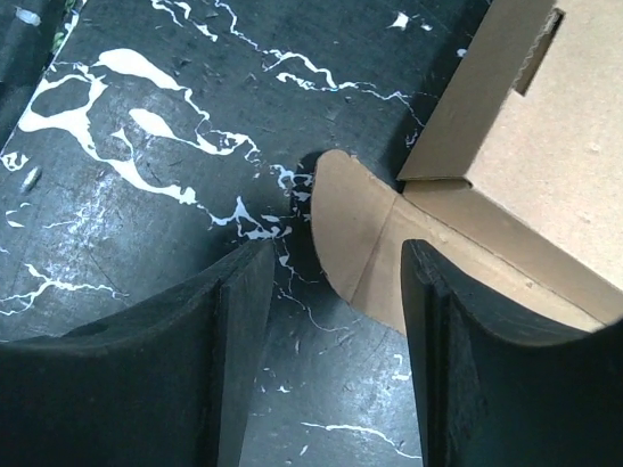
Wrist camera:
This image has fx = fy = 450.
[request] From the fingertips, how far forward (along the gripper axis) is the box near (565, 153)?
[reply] Approx. 0.5 inches
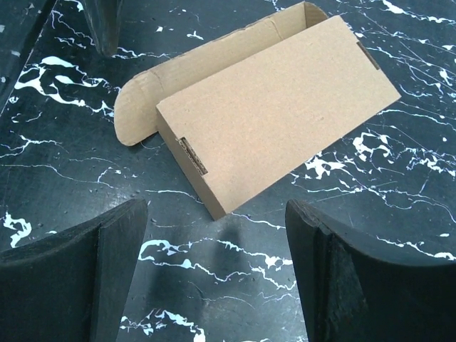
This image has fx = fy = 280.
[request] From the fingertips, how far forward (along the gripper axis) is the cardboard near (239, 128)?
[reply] Approx. 2.8 inches
